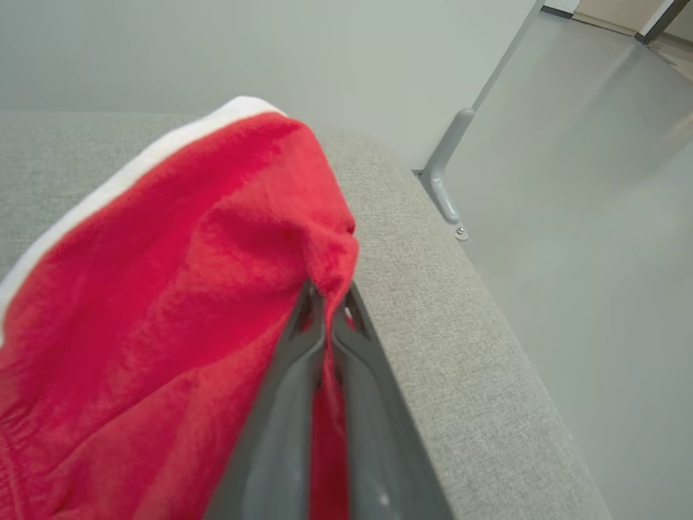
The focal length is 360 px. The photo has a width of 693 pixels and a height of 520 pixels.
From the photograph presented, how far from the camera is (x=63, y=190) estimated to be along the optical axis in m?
0.193

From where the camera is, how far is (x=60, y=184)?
195 millimetres

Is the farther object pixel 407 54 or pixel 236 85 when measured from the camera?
pixel 407 54

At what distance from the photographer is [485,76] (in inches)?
27.32

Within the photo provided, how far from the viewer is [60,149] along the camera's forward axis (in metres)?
0.210

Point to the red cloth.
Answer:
(157, 289)

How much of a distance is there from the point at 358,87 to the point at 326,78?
64 mm

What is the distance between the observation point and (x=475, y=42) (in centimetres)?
63.7

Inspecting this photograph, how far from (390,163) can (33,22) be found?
0.472 metres

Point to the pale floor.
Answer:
(611,253)

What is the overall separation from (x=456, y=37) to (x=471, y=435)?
0.645 m

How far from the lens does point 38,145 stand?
206 millimetres

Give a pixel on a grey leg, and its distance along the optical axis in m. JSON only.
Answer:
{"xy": [435, 173], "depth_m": 0.822}

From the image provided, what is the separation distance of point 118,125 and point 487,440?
0.310 metres

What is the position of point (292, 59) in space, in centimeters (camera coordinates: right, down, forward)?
(-8.3, -31.1, 54.6)

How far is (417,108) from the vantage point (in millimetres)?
712

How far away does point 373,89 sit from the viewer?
640 millimetres

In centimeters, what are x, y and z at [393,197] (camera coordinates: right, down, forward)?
(3.9, -5.2, 30.6)

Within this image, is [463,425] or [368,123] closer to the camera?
[463,425]

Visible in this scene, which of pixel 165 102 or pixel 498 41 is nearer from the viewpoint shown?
pixel 165 102
